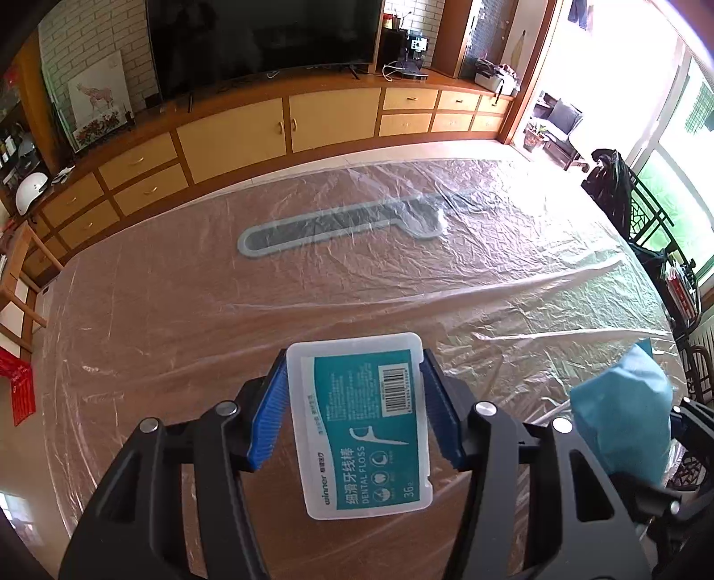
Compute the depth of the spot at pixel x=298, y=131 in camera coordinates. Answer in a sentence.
The range from the camera to the spot at pixel x=298, y=131 is 51.3 in.

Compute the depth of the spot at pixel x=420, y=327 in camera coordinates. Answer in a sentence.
The range from the camera to the spot at pixel x=420, y=327 is 6.4 in.

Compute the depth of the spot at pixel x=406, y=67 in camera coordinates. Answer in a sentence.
The range from the camera to the spot at pixel x=406, y=67 is 51.4 in.

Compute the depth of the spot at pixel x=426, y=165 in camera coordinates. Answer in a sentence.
The range from the camera to the spot at pixel x=426, y=165 is 10.0 in.

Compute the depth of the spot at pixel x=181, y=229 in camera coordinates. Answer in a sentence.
The range from the camera to the spot at pixel x=181, y=229 is 7.3 in.

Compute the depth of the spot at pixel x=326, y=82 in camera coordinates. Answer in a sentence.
The range from the camera to the spot at pixel x=326, y=82 is 45.3 in.

